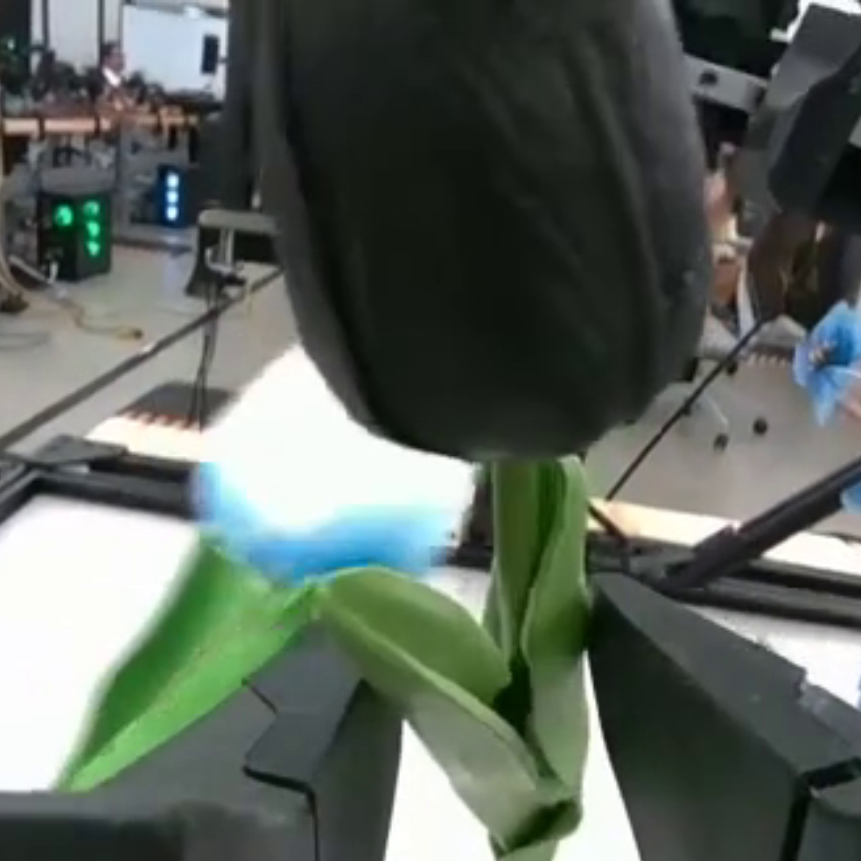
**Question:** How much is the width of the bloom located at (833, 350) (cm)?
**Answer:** 2.5 centimeters

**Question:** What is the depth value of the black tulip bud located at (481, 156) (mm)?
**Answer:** 63 millimeters

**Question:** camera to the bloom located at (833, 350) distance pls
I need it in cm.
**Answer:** 25.4 centimeters

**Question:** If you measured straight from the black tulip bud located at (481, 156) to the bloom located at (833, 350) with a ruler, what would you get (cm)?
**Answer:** 22.7 centimeters

